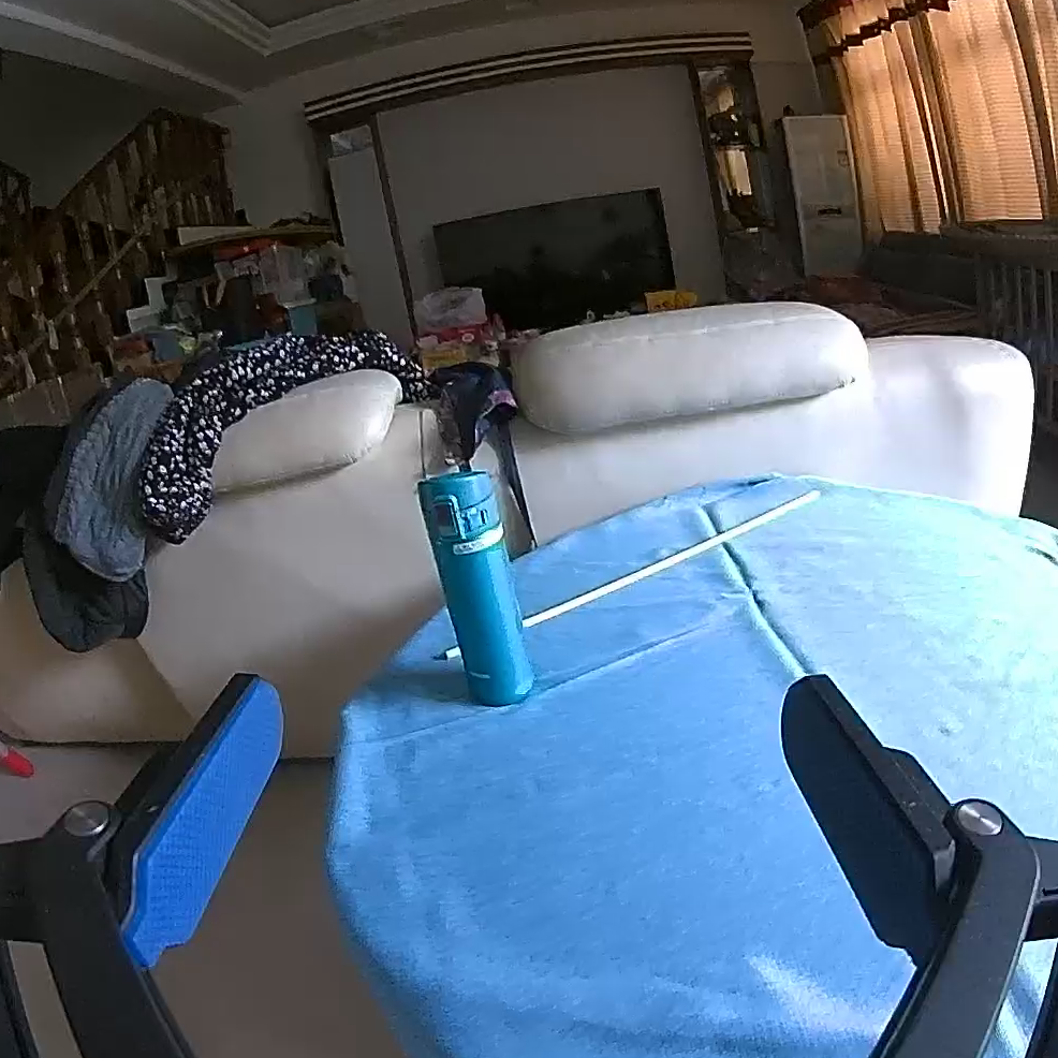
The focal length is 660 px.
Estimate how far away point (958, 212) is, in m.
2.912
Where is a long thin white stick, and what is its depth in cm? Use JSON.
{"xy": [635, 575], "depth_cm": 78.4}
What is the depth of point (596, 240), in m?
4.562
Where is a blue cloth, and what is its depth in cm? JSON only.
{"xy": [743, 837], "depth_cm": 40.7}
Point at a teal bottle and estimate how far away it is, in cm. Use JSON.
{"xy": [476, 590], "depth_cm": 56.6}
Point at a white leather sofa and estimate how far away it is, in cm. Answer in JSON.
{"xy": [635, 429], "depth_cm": 93.9}
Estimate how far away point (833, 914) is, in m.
0.326
